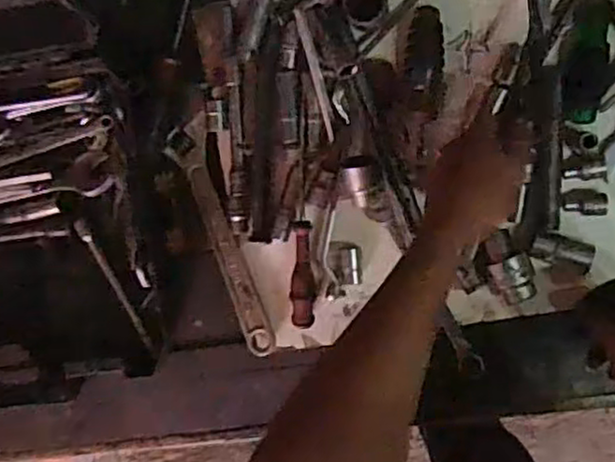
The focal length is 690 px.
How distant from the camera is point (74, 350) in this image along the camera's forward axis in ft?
2.44

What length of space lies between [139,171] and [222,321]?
17.8 cm

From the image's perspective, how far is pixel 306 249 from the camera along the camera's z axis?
2.228ft

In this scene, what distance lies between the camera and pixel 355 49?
0.65 meters

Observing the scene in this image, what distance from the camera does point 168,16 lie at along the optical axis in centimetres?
67.4

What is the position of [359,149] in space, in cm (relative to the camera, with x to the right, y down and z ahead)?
(5.0, -7.8, 65.8)

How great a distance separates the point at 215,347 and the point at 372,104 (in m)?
0.30

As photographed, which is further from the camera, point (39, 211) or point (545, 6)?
point (39, 211)

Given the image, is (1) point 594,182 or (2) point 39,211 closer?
(1) point 594,182

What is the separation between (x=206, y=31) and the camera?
2.222 feet

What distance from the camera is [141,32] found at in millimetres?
673

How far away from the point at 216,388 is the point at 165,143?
26.1cm

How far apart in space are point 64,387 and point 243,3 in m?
0.42

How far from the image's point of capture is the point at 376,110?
0.65 meters

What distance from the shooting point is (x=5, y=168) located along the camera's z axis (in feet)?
2.32

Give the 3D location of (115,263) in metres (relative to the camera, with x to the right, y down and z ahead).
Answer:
(-0.195, 0.033, 0.705)

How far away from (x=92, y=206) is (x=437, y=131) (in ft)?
1.16

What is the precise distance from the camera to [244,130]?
67.2cm

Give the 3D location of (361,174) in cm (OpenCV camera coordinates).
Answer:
(5.2, -5.4, 65.3)

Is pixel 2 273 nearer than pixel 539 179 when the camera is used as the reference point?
No

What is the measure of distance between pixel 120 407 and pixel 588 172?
540 millimetres
